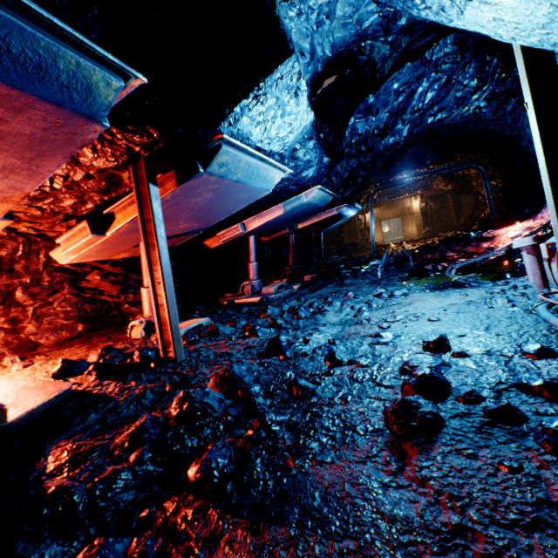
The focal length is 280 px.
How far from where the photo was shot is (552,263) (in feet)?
10.5

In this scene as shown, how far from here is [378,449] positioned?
140cm

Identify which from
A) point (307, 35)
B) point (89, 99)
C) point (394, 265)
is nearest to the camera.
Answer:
point (89, 99)

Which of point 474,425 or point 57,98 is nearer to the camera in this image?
point 474,425

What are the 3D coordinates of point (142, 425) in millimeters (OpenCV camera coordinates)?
(-854, 914, 1746)

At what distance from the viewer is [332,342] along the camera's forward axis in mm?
2898

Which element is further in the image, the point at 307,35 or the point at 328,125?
the point at 328,125

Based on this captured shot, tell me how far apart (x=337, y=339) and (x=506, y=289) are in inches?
98.1

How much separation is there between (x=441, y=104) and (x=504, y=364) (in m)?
6.21

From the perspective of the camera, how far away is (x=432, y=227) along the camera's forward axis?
23.8m

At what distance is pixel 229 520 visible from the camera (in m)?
1.18

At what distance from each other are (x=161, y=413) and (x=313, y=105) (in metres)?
7.71

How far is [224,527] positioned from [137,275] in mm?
6421

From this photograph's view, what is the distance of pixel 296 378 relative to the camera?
2.14 meters

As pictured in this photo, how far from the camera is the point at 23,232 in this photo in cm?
445

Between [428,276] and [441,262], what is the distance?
216 centimetres

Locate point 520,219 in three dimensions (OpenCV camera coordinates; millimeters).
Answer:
(9539, -2355, 11000)

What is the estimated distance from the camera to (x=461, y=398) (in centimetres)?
162

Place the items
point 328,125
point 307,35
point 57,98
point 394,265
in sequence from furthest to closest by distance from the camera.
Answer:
1. point 394,265
2. point 328,125
3. point 307,35
4. point 57,98

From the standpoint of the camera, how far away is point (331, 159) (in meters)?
7.24

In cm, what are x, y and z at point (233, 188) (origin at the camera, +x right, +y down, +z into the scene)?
(-57, -111, 345)

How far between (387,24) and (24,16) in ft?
15.5

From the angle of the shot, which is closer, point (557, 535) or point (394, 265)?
point (557, 535)
